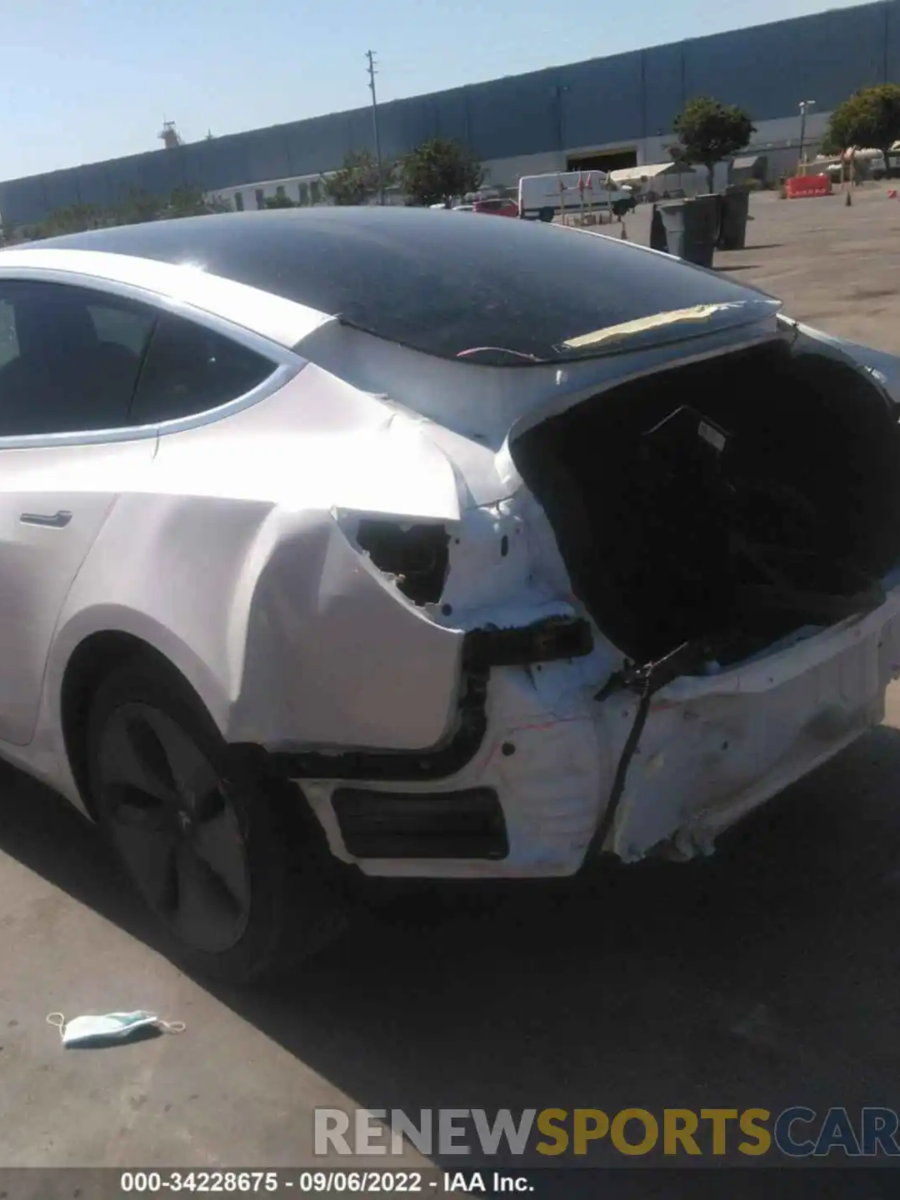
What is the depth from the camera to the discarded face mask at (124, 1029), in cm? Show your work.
Edges: (57, 1031), (184, 1026)
Real size across the view ≈ 29.7 cm
Size in pixels = √((184 − 57)² + (1031 − 1026)²) = 127 px
Focal length ≈ 1320 px
Distance from the camera = focal length × real size ÷ size in pixels = 1320 × 29.7 ÷ 127 = 308.7 cm
